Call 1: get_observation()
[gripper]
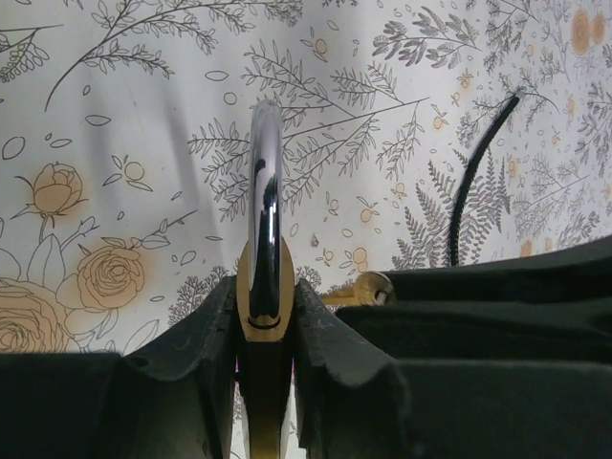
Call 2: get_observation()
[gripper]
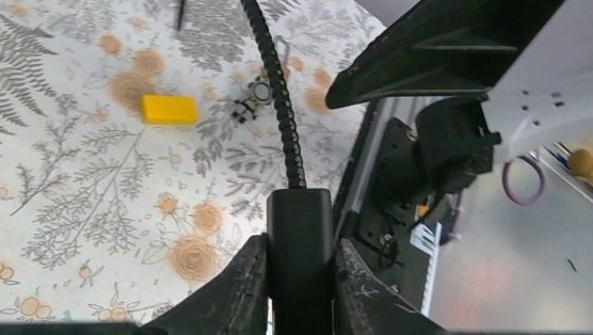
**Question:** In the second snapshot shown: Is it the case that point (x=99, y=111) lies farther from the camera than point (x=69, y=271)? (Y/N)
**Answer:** Y

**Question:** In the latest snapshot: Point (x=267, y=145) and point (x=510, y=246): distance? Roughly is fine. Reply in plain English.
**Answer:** About 0.39 meters, straight-line.

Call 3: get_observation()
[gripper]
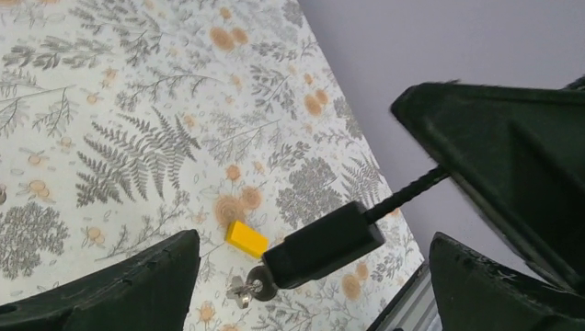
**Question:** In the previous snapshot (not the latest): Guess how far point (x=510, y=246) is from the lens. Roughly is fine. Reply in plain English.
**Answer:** Somewhere near 0.64 meters.

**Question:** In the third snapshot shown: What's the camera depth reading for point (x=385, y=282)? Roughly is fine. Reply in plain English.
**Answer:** It's roughly 0.63 meters from the lens.

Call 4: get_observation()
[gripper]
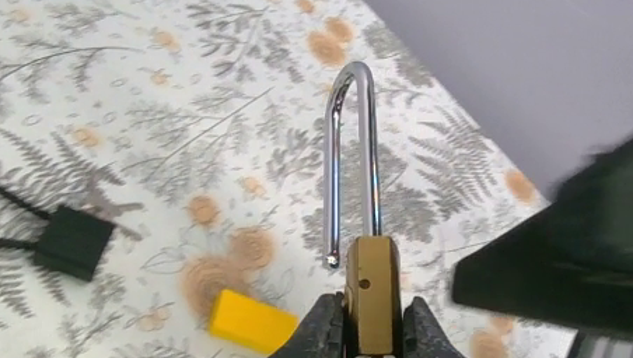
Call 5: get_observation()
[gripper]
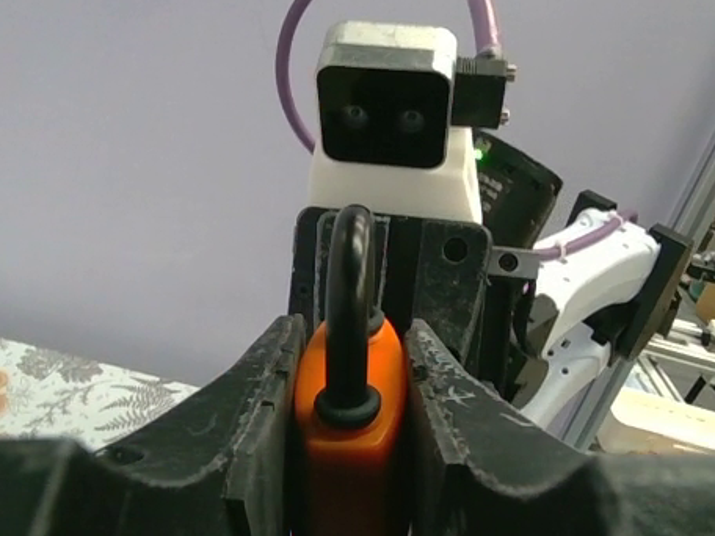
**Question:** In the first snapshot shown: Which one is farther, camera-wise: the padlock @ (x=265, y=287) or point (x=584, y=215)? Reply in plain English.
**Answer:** Point (x=584, y=215) sits farther back.

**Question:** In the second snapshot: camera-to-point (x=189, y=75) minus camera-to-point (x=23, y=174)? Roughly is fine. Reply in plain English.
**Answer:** Point (x=189, y=75) is 0.12 meters farther back.

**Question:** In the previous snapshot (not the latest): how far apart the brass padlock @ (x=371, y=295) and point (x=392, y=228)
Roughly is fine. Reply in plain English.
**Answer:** It's about 0.35 meters.

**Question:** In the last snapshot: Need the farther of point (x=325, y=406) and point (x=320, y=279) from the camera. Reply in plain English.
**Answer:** Point (x=320, y=279) is deeper.

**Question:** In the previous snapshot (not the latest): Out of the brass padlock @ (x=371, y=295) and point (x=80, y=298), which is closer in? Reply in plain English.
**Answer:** Going with the brass padlock @ (x=371, y=295).

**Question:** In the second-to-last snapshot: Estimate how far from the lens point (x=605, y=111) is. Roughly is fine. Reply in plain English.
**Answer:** The depth is 0.58 meters.

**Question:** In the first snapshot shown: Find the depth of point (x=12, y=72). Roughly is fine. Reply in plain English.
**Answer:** About 0.13 meters.

